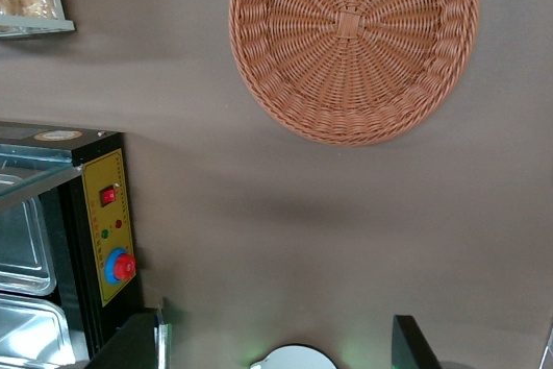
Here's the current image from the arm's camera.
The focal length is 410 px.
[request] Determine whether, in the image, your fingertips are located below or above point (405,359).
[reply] above
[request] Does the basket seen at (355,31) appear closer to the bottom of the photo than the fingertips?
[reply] no
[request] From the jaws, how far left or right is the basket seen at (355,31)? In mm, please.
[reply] 77mm right
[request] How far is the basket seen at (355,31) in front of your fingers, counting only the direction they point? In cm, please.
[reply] 39.6cm
